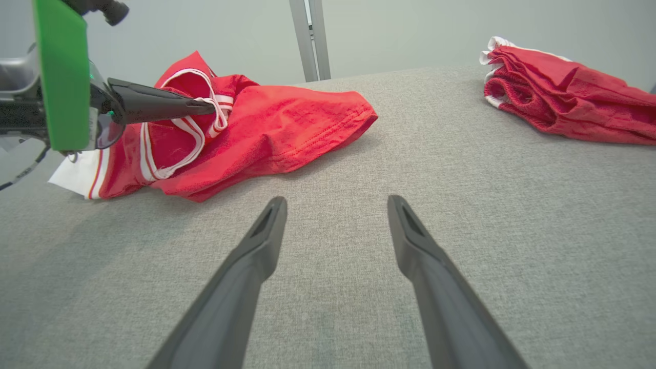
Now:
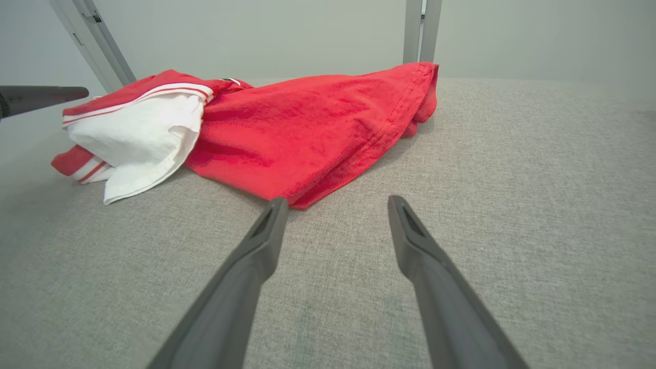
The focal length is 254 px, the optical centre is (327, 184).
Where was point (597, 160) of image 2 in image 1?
[421, 123]
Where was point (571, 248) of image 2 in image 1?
[391, 189]
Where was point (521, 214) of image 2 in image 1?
[360, 173]
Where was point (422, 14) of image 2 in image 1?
[309, 25]
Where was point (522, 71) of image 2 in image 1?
[403, 63]
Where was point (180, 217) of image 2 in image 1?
[84, 239]
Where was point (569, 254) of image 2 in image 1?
[390, 193]
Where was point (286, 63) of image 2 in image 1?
hidden
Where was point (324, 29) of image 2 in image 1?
[223, 48]
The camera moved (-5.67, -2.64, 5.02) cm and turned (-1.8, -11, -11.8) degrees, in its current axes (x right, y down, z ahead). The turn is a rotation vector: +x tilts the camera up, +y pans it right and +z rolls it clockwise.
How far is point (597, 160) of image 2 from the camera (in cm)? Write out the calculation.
In image 1: (421, 123)
Lens distortion: too large to triangulate
Estimated depth ≈ 19.7 cm
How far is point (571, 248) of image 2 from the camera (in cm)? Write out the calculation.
In image 1: (391, 189)
Lens distortion: too large to triangulate
Estimated depth ≈ 14.8 cm
